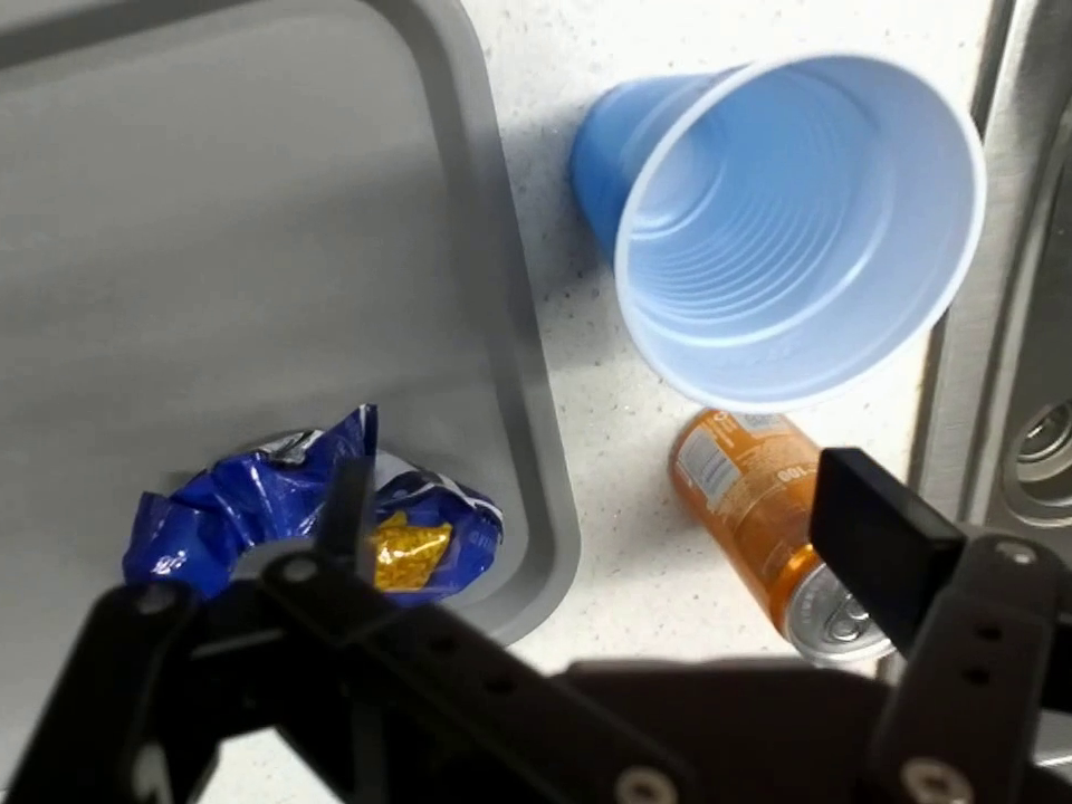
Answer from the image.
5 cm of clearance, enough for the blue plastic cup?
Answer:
no
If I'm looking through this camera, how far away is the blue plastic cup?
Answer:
about 27.5 cm
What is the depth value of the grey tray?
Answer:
about 29.0 cm
